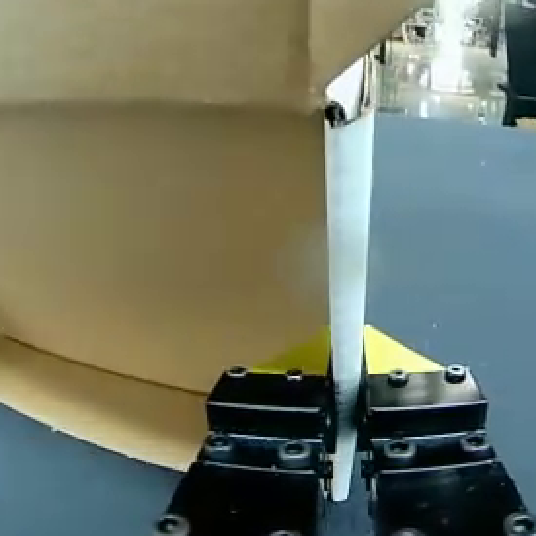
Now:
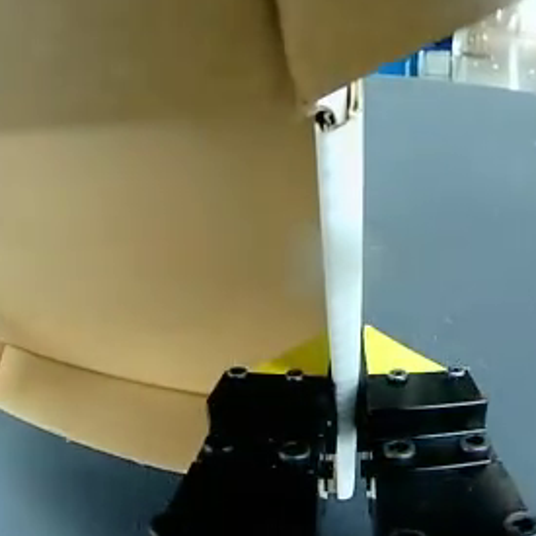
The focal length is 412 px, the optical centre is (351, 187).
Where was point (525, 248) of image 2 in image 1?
[495, 251]
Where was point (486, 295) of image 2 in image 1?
[467, 296]
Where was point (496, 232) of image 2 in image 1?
[462, 239]
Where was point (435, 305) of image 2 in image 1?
[417, 309]
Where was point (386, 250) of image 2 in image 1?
hidden
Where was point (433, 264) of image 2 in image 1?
[405, 271]
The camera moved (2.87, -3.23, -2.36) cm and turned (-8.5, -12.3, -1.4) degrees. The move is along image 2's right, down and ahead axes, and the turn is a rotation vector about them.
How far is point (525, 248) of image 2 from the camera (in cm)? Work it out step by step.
Match in image 1: (495, 251)
Lens distortion: too large to triangulate
Estimated depth ≈ 25.3 cm
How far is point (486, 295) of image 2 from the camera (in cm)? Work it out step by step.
Match in image 1: (467, 296)
Lens distortion: too large to triangulate
Estimated depth ≈ 22.6 cm
